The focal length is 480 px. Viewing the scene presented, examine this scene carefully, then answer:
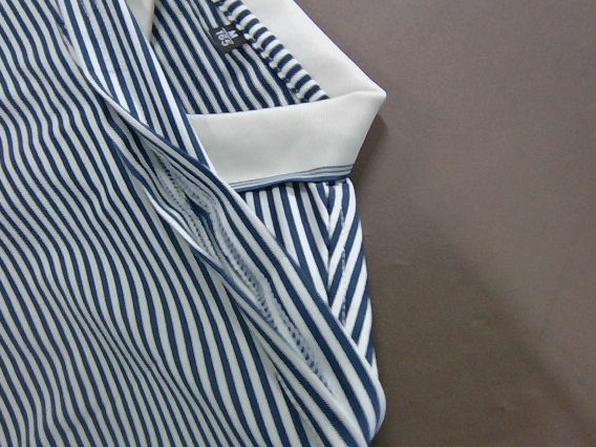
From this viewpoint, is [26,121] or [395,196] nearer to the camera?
[395,196]

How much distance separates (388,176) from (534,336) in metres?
0.092

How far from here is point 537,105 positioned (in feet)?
0.705

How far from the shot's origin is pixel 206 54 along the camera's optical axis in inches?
9.63

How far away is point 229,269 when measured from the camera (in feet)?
0.685

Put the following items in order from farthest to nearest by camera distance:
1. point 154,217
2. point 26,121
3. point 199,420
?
point 26,121
point 154,217
point 199,420

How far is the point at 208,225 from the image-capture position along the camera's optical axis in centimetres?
21.6

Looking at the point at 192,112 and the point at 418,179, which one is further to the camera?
the point at 192,112

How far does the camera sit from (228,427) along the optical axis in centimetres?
20.3

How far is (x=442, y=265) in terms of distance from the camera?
213 millimetres

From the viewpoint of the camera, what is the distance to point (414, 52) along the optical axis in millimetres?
230

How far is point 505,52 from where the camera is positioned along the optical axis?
22.1 centimetres

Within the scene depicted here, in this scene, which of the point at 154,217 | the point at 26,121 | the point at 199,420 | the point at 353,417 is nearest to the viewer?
the point at 353,417

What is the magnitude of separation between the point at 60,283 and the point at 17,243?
1.34 inches

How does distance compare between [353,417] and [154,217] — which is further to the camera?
[154,217]

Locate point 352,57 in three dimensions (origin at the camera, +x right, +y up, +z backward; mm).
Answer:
(26, 81, -235)

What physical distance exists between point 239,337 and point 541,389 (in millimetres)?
127

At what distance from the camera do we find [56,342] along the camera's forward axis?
0.768ft

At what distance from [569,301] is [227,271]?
0.473 feet

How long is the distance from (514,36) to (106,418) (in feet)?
0.840

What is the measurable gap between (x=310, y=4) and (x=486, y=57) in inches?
3.53

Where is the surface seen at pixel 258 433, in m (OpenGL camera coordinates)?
(-0.016, -0.086, -0.199)

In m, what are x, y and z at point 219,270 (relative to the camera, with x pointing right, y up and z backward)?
(-0.033, -0.020, -0.208)
